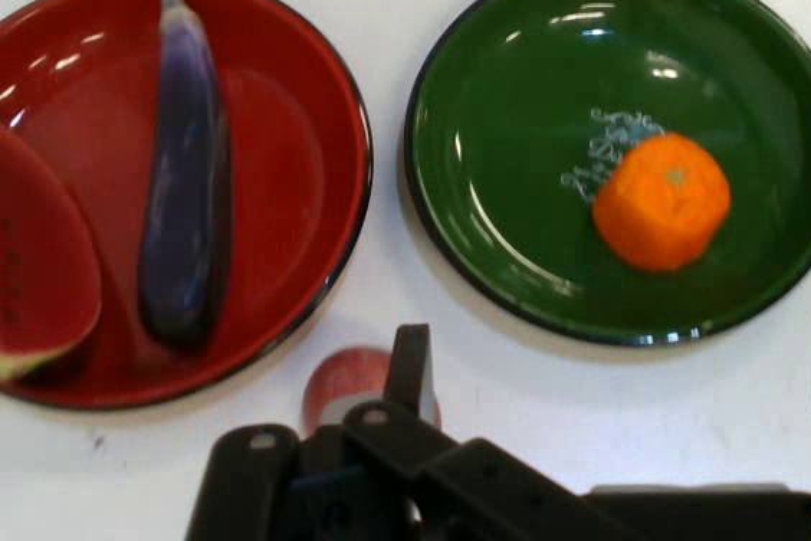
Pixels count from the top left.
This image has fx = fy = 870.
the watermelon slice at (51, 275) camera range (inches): 16
